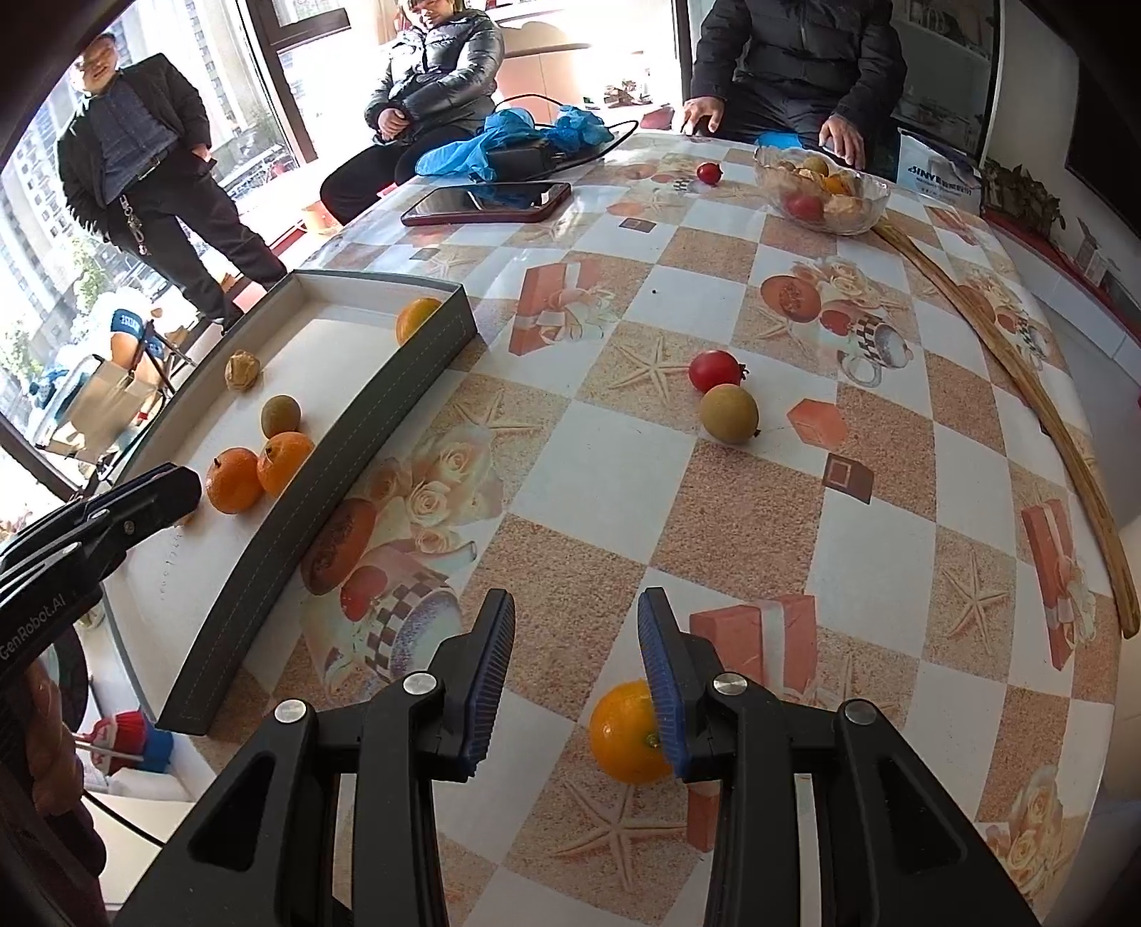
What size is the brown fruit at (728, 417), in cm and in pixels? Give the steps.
Physical span ~ 2.5 cm
Endpoints: (728, 383), (728, 443)
Apparent span = 443 - 383 = 60 px
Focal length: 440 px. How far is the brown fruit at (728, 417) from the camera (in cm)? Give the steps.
Depth = focal length * physical span / apparent span = 440 * 2.5 / 60 = 18.3 cm
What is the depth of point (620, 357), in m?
0.223
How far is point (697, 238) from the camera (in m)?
0.279
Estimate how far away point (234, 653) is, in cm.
15.3
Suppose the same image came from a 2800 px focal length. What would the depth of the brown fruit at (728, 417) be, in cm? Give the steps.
Depth = focal length * physical span / apparent span = 2800 * 2.5 / 60 = 116.7 cm
